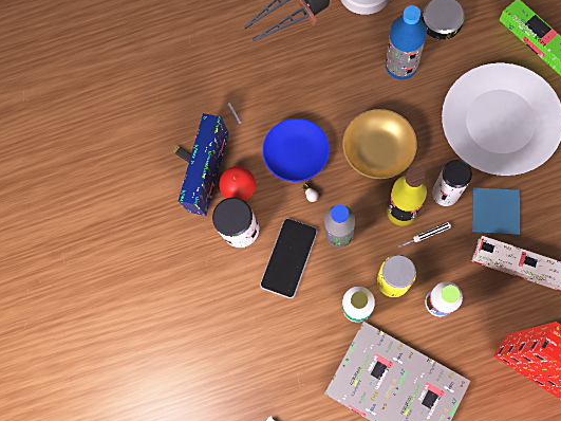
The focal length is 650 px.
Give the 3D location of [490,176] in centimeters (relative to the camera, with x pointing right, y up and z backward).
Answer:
(41.6, 6.8, -127.3)

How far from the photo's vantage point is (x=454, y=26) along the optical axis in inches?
52.00

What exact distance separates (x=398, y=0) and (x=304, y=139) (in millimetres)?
370

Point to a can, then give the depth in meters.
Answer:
[443, 17], 1.328 meters

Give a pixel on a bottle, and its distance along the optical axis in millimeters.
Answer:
(407, 197), 1106 millimeters

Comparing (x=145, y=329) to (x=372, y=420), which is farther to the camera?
(x=145, y=329)

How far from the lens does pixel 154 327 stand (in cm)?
125.6

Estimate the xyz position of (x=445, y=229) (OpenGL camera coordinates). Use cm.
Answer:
(31.8, -3.6, -124.2)

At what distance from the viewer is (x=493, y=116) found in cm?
129.8

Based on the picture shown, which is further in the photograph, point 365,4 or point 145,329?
point 365,4

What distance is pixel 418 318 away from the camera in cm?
121.6

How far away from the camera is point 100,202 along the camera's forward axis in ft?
4.361

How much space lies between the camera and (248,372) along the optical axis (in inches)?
48.00

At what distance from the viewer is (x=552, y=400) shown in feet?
3.802

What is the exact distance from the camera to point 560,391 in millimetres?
1092

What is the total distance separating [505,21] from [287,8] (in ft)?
1.501

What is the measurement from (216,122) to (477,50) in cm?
56.4

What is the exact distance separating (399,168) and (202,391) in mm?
571
